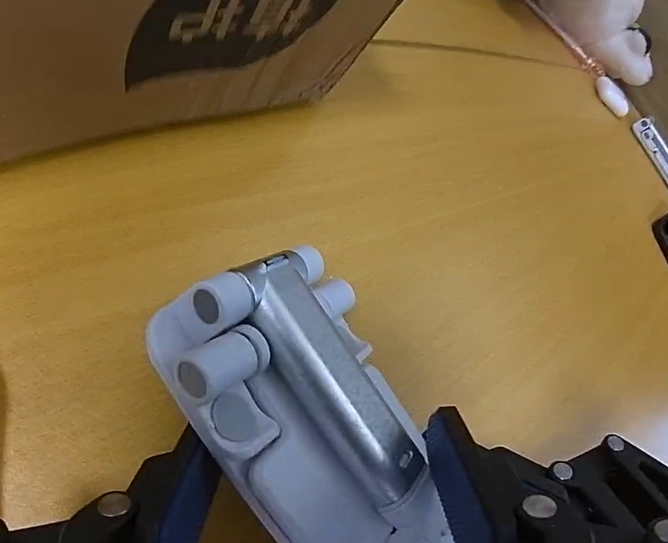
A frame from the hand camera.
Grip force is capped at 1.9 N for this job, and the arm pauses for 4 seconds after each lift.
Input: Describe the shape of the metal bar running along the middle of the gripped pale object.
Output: It is a long, straight bar with a rounded surface.
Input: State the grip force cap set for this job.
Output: The grip force cap is 1.9 N.
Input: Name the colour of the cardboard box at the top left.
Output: Brown.
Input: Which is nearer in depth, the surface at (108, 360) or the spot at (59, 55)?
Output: the spot at (59, 55)
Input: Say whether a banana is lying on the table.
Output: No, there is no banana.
